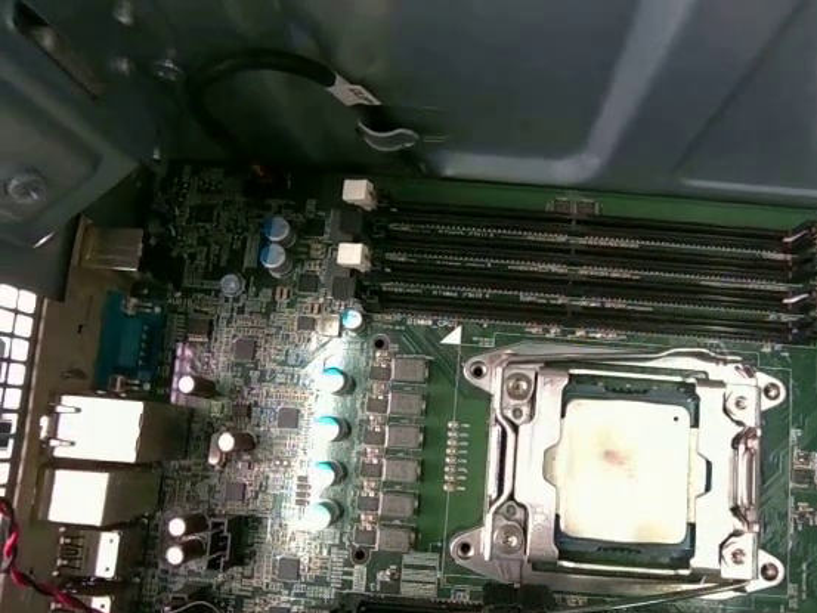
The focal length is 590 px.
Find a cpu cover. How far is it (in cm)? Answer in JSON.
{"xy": [550, 396], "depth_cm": 17.9}
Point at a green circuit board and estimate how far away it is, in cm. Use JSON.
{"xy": [179, 220], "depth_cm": 19.3}
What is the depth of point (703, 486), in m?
0.18
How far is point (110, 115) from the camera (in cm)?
13.2
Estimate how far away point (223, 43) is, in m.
0.14
